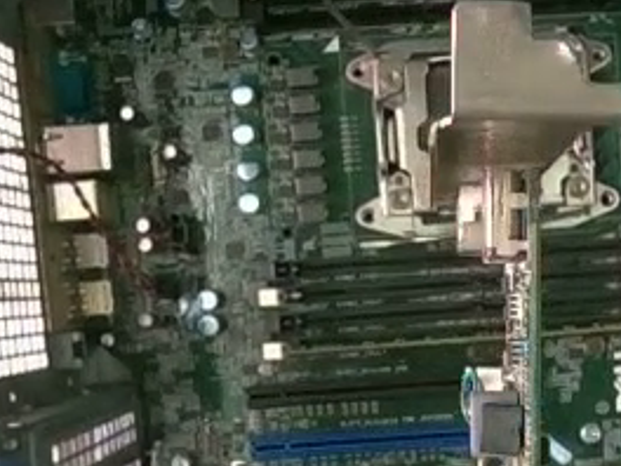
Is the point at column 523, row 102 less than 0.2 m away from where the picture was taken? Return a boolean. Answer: true
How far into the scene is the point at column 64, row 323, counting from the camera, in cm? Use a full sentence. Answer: In camera coordinates, the point at column 64, row 323 has a depth of 35.6 cm.
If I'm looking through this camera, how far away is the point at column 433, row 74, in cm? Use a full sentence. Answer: The estimated depth of the point at column 433, row 74 from the camera is 36.5 cm.
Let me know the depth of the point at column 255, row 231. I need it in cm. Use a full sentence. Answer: Measured from the camera, the point at column 255, row 231 is 37.3 cm away.
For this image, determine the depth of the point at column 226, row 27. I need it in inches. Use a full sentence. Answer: From the lens, the point at column 226, row 27 is about 14.9 in away.
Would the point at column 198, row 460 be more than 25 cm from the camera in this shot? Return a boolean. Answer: true
